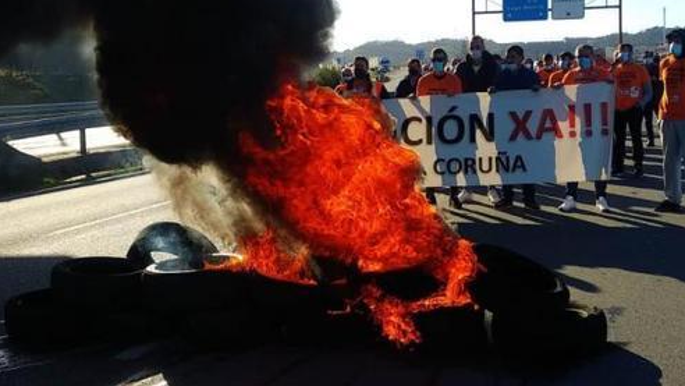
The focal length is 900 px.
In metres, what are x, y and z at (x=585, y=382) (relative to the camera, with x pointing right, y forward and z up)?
(1.36, 5.04, -1.06)

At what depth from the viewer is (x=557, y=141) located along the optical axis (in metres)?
11.3

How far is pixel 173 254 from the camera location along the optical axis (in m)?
6.74

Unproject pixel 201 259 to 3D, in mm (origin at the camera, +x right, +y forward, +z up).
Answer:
(-1028, 6572, -486)

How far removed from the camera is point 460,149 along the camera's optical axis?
1146 centimetres

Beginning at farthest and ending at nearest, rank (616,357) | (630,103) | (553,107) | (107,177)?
(107,177)
(630,103)
(553,107)
(616,357)

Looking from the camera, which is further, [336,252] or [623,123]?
[623,123]

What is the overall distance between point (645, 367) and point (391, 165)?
2.17 m

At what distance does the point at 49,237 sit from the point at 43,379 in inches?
219

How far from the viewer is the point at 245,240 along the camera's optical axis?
641 cm

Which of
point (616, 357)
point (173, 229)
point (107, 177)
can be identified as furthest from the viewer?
point (107, 177)

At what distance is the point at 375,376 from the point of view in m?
5.21

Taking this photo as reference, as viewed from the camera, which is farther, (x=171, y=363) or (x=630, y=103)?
(x=630, y=103)

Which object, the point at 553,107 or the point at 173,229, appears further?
the point at 553,107

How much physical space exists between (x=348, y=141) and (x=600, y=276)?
2.73 metres

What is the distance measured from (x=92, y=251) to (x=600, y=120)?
6206 millimetres

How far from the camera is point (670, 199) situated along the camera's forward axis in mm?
10984

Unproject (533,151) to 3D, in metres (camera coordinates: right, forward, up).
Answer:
(2.40, 11.32, 0.52)

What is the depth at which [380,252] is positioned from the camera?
5940mm

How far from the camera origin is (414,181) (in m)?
6.45

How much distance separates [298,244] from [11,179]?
42.2ft

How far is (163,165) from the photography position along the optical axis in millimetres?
7001

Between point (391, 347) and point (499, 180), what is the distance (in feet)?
19.6
